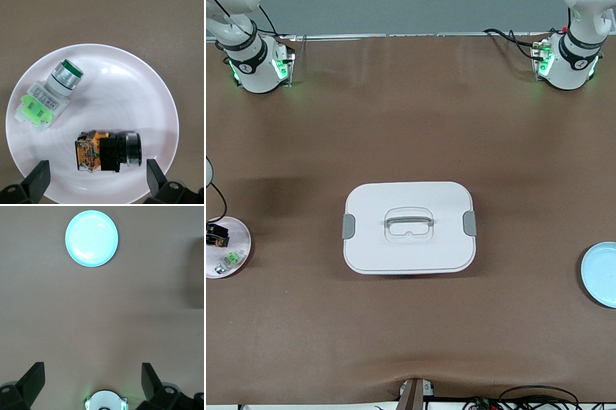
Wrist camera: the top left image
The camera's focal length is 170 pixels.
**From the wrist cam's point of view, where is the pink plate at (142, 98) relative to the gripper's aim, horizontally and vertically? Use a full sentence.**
In the wrist camera view, aligning the jaws with the pink plate at (142, 98) takes a move of 4.8 cm to the right and 6.2 cm up.

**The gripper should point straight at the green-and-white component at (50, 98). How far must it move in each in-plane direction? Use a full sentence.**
You point straight at the green-and-white component at (50, 98) after moving 4.5 cm to the left and 6.4 cm up.

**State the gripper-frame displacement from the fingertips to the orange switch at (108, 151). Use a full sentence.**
The end effector reaches the orange switch at (108, 151) with its fingertips after moving 1.0 cm to the right, 1.0 cm up and 0.3 cm forward.

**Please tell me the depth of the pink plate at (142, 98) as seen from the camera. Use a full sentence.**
The estimated depth of the pink plate at (142, 98) from the camera is 18.3 cm.

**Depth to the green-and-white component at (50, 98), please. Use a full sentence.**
Relative to the camera, the green-and-white component at (50, 98) sits at a depth of 15.8 cm.

